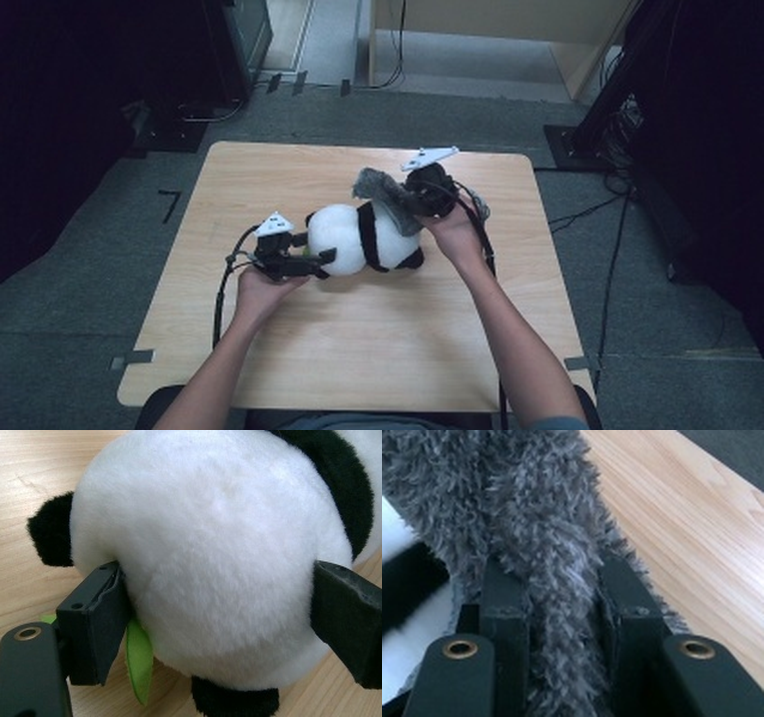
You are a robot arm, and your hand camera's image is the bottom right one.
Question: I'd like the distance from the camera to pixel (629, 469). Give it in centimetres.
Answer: 35.2

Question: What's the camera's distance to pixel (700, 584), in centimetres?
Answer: 30.9

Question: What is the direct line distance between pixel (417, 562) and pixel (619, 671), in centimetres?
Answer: 10.5

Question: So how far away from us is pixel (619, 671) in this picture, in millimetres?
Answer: 79

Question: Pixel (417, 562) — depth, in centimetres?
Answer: 15.6

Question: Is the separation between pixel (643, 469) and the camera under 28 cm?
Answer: No.

